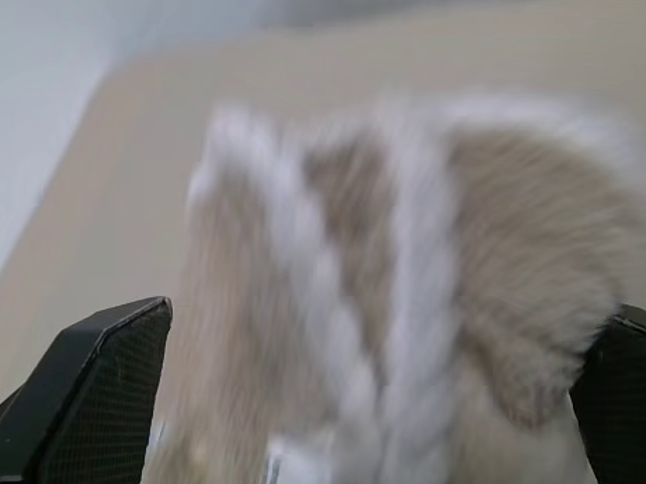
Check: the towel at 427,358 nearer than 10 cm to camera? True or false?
True

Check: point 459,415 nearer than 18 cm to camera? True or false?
True

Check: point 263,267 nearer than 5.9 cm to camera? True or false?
False

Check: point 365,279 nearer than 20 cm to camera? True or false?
True

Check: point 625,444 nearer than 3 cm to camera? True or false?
False

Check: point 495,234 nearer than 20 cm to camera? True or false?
True

